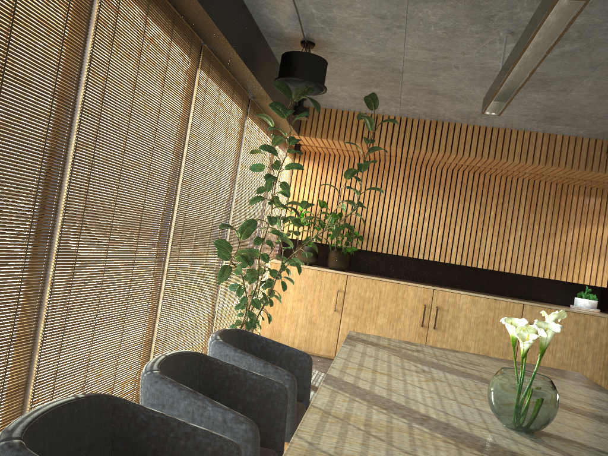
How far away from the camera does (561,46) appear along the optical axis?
427 cm

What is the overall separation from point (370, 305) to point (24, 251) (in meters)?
5.63

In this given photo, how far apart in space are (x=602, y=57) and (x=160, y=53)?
3.54 meters

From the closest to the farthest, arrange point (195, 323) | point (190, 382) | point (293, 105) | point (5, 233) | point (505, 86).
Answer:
point (5, 233), point (190, 382), point (505, 86), point (195, 323), point (293, 105)

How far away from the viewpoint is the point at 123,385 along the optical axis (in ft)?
12.4

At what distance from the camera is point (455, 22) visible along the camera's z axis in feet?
13.6

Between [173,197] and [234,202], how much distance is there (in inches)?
60.0

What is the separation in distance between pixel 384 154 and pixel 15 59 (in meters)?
6.05

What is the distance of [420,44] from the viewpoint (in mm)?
4677

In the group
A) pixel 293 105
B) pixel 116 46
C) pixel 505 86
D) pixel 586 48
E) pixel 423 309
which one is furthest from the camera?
pixel 423 309

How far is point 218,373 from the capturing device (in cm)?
282

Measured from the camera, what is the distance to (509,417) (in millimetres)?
2245

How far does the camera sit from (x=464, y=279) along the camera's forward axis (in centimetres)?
817

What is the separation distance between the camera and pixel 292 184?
8.49 metres

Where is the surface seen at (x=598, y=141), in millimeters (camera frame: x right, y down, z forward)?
(3753, -1109, 6716)

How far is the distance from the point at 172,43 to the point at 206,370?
231cm

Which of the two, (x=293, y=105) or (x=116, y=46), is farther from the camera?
(x=293, y=105)

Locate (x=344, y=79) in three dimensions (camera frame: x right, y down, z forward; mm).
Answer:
(453, -1681, 5950)

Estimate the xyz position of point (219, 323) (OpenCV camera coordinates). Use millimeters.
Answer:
(-944, 1070, 5876)

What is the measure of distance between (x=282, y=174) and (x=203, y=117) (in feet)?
11.1

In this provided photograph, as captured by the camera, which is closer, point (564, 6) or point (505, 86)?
point (564, 6)

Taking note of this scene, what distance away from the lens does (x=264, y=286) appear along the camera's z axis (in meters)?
6.49

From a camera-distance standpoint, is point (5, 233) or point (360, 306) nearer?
point (5, 233)
